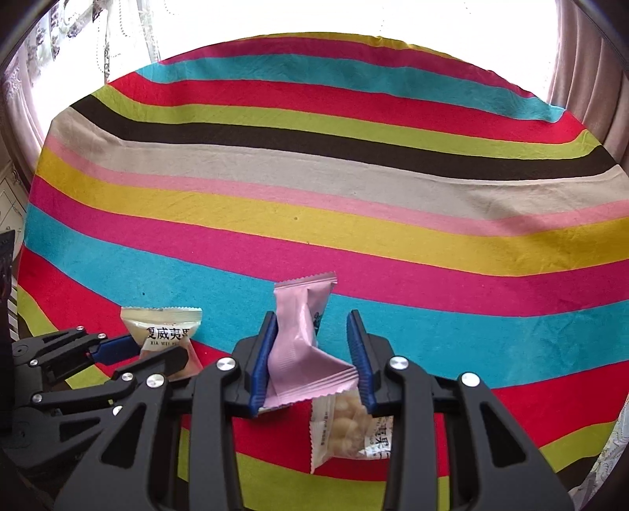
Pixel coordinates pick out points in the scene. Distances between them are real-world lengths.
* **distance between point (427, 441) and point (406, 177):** 27.2 centimeters
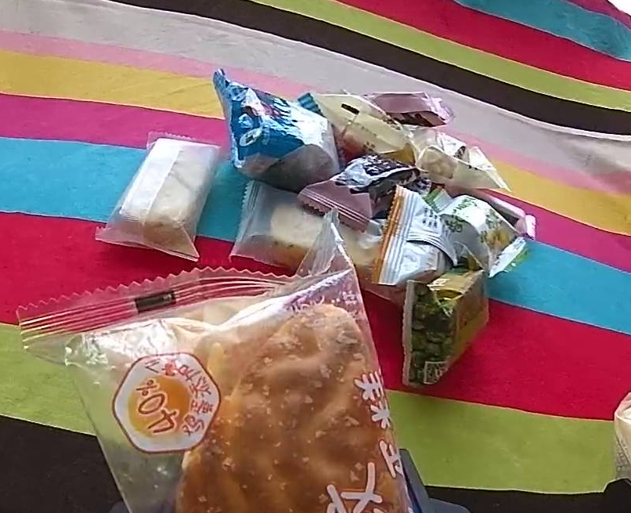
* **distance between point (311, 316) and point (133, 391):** 3.8 centimeters
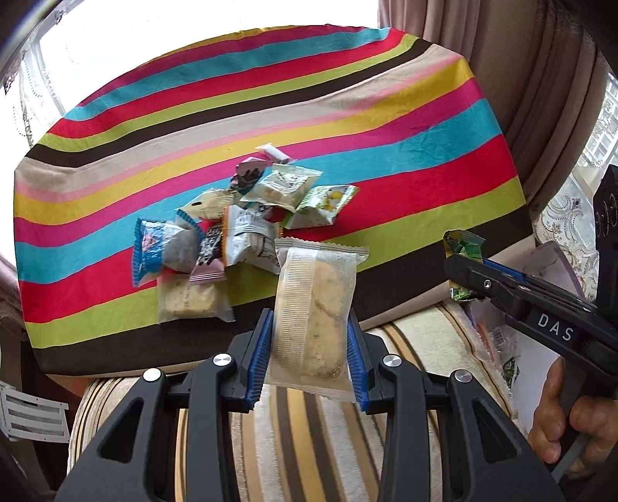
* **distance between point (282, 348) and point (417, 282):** 16.5 centimeters
